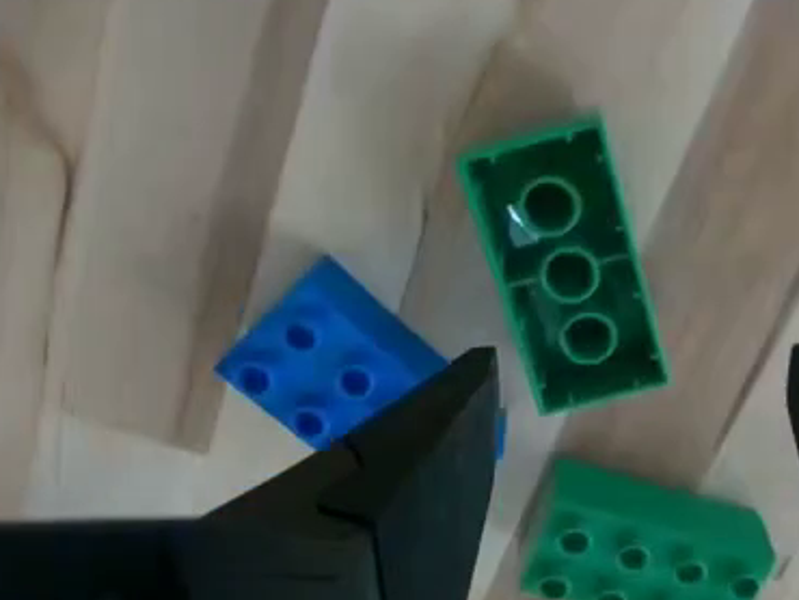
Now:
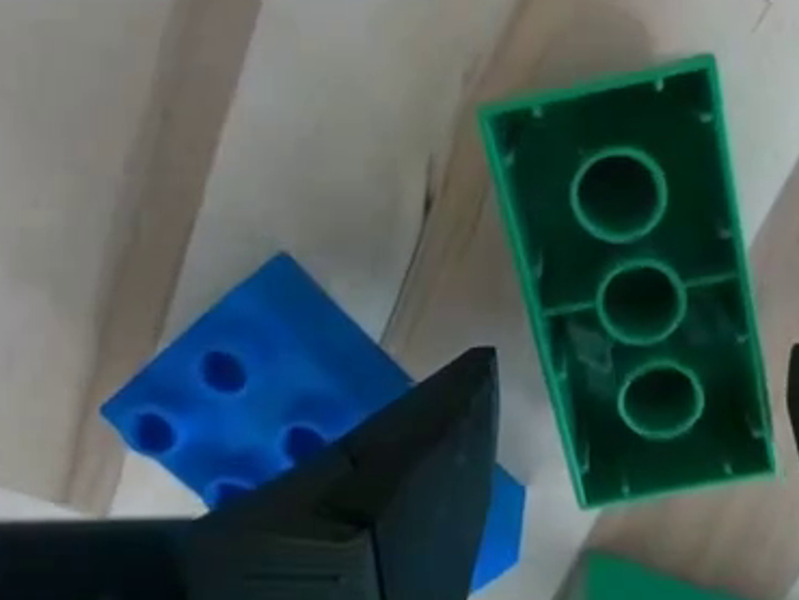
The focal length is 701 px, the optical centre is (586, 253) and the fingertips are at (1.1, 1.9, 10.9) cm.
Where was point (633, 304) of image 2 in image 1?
[565, 276]
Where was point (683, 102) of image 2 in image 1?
[585, 148]
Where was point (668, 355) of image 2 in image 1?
[591, 309]
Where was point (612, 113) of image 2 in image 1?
[540, 155]
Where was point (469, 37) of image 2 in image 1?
[447, 100]
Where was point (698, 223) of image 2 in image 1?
[601, 222]
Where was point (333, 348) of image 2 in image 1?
[367, 321]
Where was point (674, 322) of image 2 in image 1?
[593, 287]
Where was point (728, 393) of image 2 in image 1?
[632, 331]
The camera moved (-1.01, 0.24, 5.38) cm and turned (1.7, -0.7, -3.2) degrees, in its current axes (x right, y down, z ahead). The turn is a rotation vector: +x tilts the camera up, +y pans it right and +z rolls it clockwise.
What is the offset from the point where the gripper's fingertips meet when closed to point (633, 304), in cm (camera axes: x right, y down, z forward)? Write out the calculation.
Match in image 1: (565, 276)
Lens distortion: small
Corrected for the turn = (565, 276) rotated by (-1.7, 0.7, 3.2) degrees = (572, 296)
Shift in x = 572 − 633 = -61 px
Pixels from centre = 572 − 586 = -14 px
Depth = (focal length × move right − pixels from centre × move ahead) ÷ shift = (701 × (-1.01) − (-14) × 5.38) ÷ (-61) = (-708.01 − (-75.32)) ÷ (-61) = -632.69 ÷ (-61) = 10.4 cm
Right of the camera = (x − centre x) × depth ÷ focal length = (633 − 586) × 10.4 ÷ 701 = 0.7 cm
Down from the camera = (y − centre y) × depth ÷ focal length = (304 − 253) × 10.4 ÷ 701 = 0.8 cm
Offset = (right, down, depth) − fingertips = (0.7, 0.8, 10.4) − (1.1, 1.9, 10.9) = (-0.4, -1.1, -0.5) cm
Would closing now pinch that exact spot? maybe
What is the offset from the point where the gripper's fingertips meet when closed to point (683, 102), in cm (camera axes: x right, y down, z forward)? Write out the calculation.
Match in image 1: (585, 148)
Lens distortion: small
Corrected for the turn = (585, 148) rotated by (-1.7, 0.7, 3.2) degrees = (599, 170)
Shift in x = 599 − 683 = -84 px
Pixels from centre = 599 − 586 = 13 px
Depth = (focal length × move right − pixels from centre × move ahead) ÷ shift = (701 × (-1.01) − 13 × 5.38) ÷ (-84) = (-708.01 − 69.94) ÷ (-84) = -777.95 ÷ (-84) = 9.3 cm
Right of the camera = (x − centre x) × depth ÷ focal length = (683 − 586) × 9.3 ÷ 701 = 1.3 cm
Down from the camera = (y − centre y) × depth ÷ focal length = (102 − 253) × 9.3 ÷ 701 = -2.0 cm
Offset = (right, down, depth) − fingertips = (1.3, -2.0, 9.3) − (1.1, 1.9, 10.9) = (0.2, -3.9, -1.6) cm
Would closing now pinch that exact spot? no
